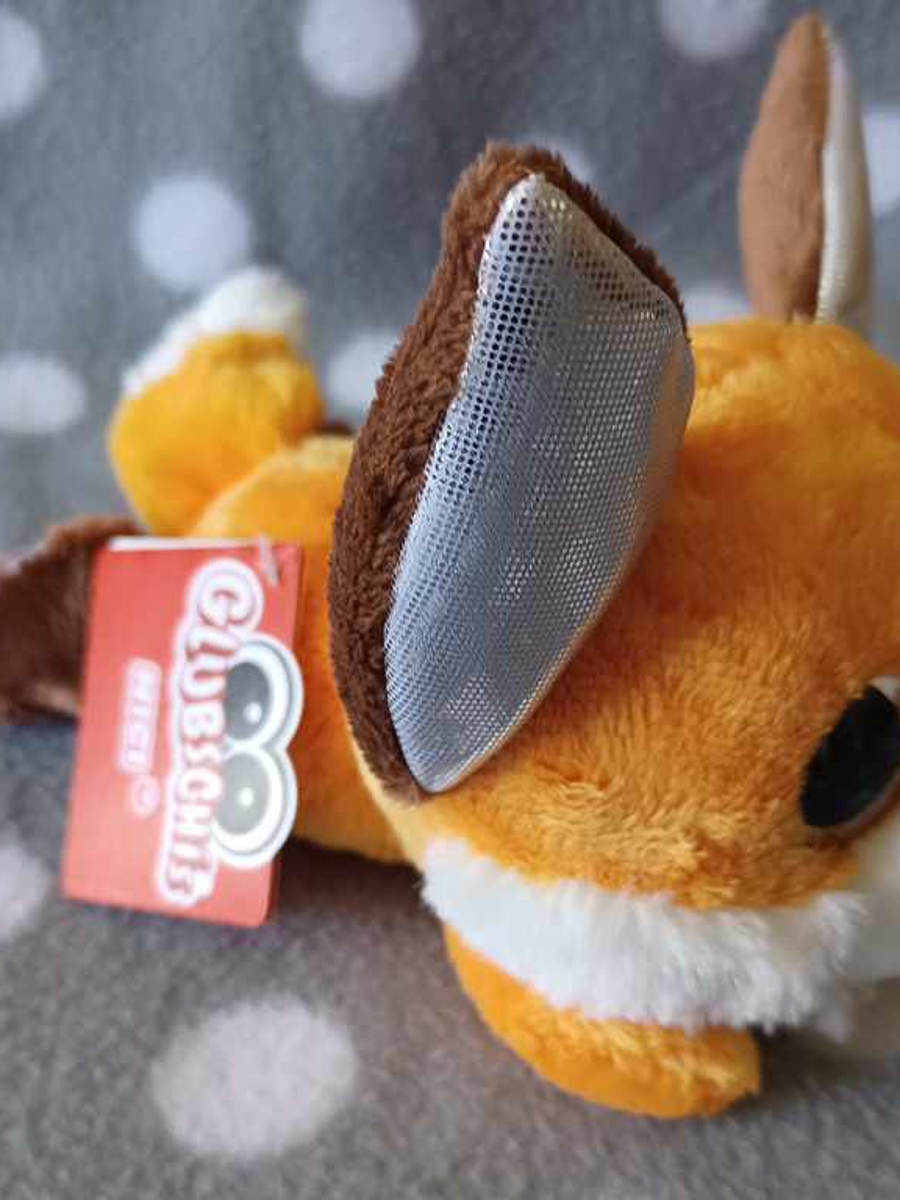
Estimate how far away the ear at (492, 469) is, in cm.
13.2
